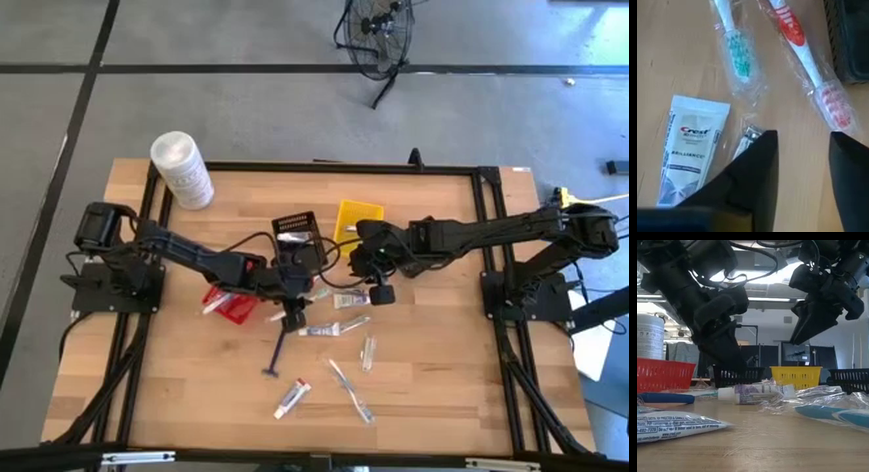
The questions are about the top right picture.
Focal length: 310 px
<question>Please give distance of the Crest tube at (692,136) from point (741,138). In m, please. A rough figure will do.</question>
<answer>0.03 m</answer>
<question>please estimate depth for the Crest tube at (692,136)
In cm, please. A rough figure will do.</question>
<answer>20 cm</answer>
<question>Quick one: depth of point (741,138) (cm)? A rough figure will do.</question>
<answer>20 cm</answer>
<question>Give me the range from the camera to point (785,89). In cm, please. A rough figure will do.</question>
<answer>22 cm</answer>
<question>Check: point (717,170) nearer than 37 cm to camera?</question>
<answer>Yes</answer>
